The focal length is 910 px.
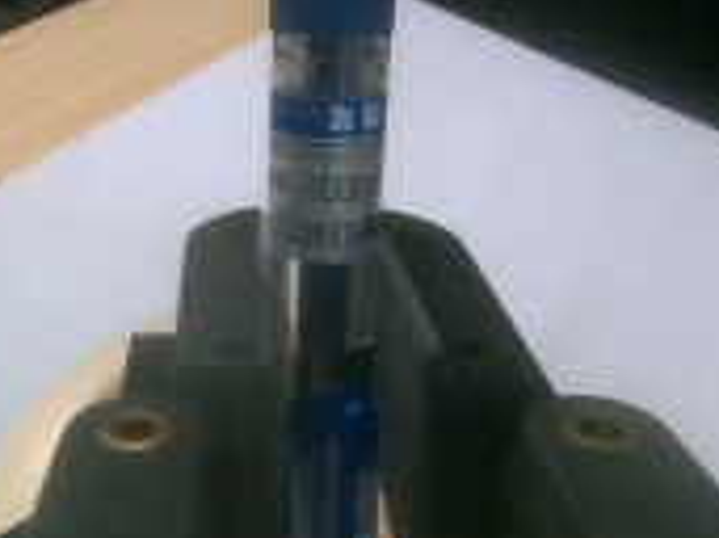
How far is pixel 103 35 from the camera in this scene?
1.378 feet

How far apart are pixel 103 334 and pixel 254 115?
12.9cm

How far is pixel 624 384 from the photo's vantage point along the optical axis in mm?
292

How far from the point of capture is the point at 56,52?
0.40 metres

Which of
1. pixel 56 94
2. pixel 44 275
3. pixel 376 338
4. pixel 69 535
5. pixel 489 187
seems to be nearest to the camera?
pixel 69 535

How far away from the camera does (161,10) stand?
447 millimetres

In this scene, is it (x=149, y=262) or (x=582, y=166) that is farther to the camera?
(x=582, y=166)

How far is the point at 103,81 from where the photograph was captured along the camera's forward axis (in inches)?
15.40

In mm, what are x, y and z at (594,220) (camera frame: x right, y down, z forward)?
(85, -18, 350)

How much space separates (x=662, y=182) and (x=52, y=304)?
0.24 m

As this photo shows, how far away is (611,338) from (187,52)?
9.26 inches

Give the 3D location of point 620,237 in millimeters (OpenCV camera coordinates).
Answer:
(92, -12, 346)

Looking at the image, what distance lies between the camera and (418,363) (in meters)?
0.08

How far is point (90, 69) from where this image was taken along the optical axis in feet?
1.30

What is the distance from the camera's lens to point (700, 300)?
0.33 metres

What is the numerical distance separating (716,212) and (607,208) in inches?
1.77

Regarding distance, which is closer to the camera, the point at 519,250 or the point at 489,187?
the point at 519,250

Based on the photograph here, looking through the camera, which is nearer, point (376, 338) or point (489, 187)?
point (376, 338)

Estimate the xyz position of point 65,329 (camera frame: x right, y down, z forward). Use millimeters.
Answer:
(-87, 18, 259)

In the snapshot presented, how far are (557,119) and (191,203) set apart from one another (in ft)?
0.56

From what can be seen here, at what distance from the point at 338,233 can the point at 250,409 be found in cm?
2.3

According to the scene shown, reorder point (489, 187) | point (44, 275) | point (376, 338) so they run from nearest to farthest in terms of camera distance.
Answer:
1. point (376, 338)
2. point (44, 275)
3. point (489, 187)

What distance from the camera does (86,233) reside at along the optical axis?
0.951ft
